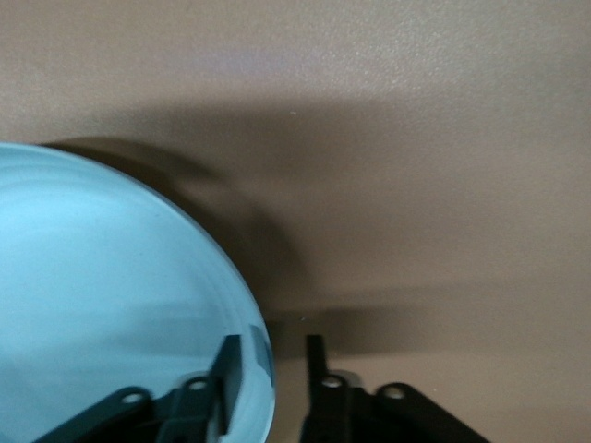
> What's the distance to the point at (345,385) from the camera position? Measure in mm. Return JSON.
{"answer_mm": 115}
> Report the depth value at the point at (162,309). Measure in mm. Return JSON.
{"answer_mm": 162}
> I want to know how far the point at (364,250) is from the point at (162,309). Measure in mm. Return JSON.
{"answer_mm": 95}
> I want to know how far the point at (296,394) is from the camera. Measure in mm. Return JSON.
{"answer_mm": 183}
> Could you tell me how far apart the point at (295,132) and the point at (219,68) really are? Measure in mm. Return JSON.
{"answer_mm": 38}
